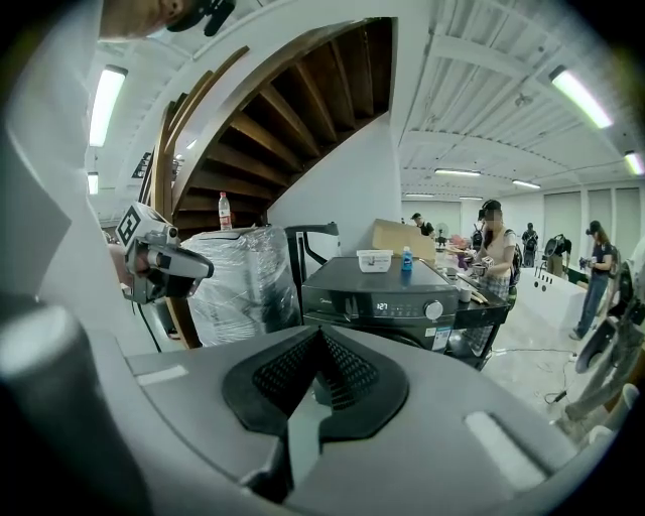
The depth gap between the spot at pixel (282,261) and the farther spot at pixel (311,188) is ninety-four centimetres.
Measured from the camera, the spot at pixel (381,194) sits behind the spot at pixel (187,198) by seventy-two centimetres.
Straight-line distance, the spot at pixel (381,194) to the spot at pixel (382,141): sixty-eight centimetres.
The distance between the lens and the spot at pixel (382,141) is one hundred fifty-eight centimetres.
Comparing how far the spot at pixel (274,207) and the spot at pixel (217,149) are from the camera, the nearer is the spot at pixel (217,149).
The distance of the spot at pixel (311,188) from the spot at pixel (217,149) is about one hundred twenty-two centimetres.
